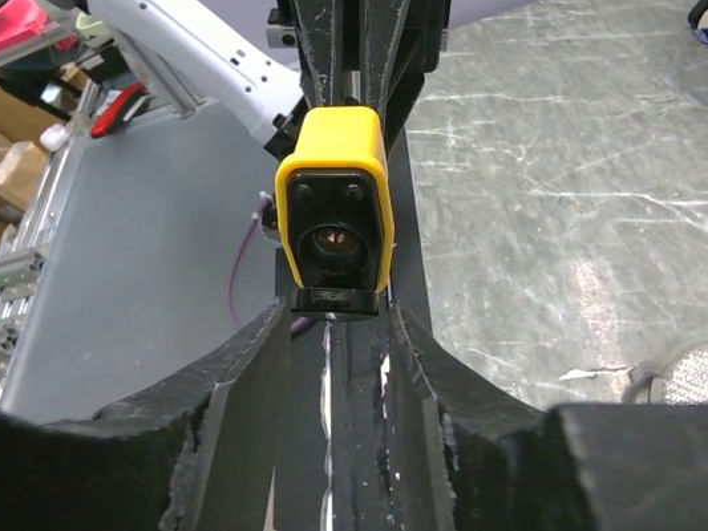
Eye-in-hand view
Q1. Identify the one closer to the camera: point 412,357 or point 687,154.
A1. Point 412,357

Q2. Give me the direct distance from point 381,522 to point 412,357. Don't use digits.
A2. Thirty-eight centimetres

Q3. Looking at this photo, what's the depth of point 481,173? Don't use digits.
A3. Fifty-seven centimetres

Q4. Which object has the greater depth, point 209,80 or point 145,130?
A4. Point 145,130

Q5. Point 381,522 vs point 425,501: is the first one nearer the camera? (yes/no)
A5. No

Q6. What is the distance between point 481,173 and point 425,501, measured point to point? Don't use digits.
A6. Fifty-four centimetres

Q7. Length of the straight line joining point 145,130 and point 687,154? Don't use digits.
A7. Seventy-five centimetres

